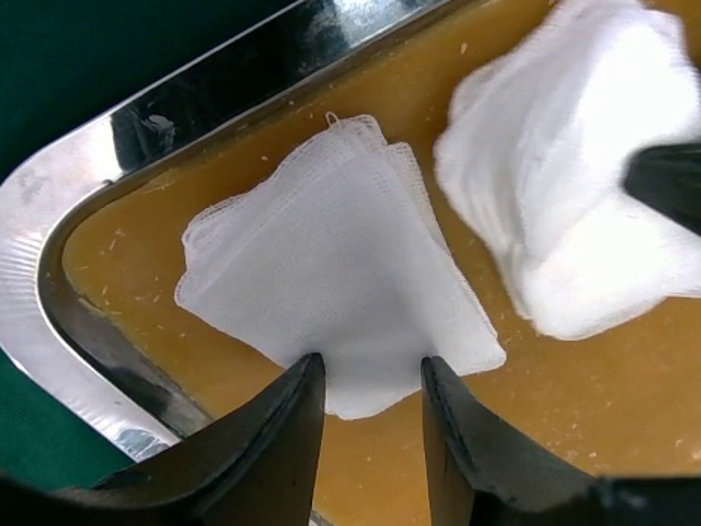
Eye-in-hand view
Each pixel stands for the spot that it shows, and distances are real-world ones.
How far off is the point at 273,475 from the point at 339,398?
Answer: roughly 66 mm
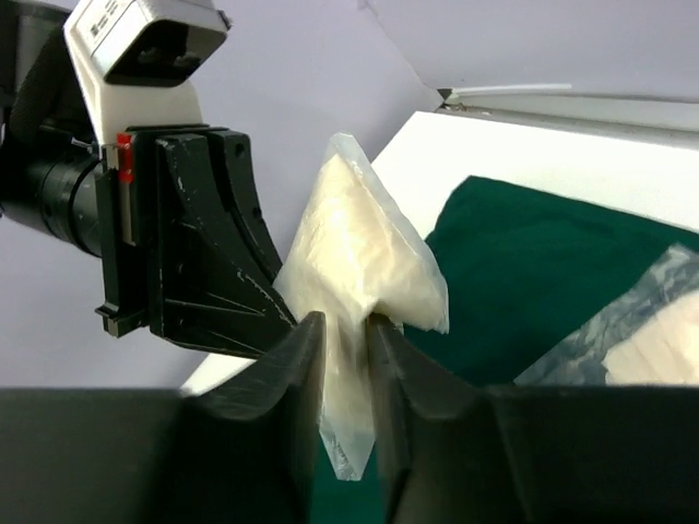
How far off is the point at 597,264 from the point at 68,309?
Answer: roughly 539 mm
